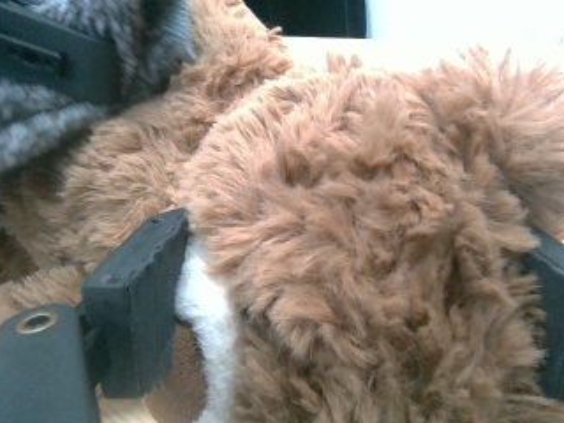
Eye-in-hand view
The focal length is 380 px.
If you measured straight from the point at x=126, y=138 to the point at x=556, y=113 with a ruler, what would you get? 11.6 centimeters
Distance of the point at x=300, y=379 from the lens? 7.2 centimeters
4 centimeters — is the point at x=432, y=154 closer than that to the camera? no
The point at x=189, y=381 and the point at x=321, y=358: distance? 3.0 centimeters
Okay, the point at x=452, y=371 versus the point at x=126, y=138: which one's closer to the camera? the point at x=452, y=371
Give me the range from the camera to the point at x=189, y=381. 8.1 centimeters
At what distance from the camera does the point at x=321, y=358 appear? 7.1 centimeters
Checking: how far is the point at x=556, y=113 from my camera right now? 7.4 centimeters
